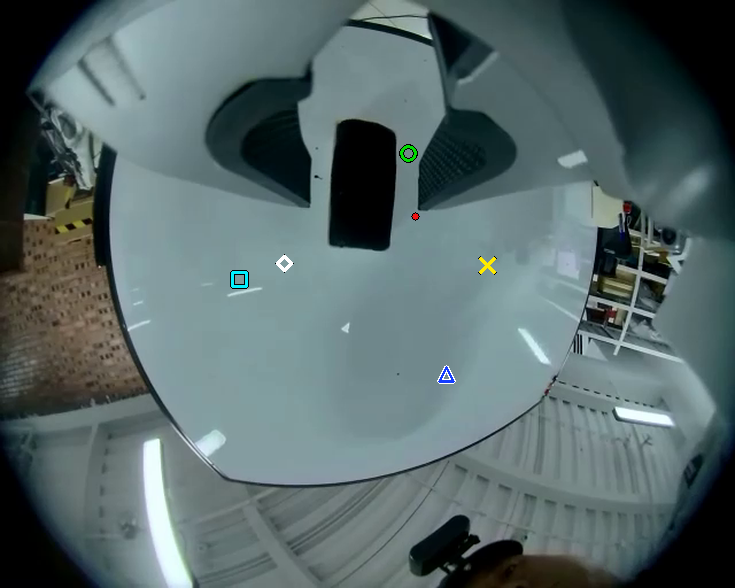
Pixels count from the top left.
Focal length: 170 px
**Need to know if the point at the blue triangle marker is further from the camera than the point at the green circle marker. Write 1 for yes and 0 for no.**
1

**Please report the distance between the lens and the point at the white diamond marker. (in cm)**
16.5 centimeters

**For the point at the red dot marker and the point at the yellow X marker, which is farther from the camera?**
the point at the yellow X marker

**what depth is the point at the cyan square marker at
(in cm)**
16.0 centimeters

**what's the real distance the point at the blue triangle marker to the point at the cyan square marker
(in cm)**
32.1 centimeters

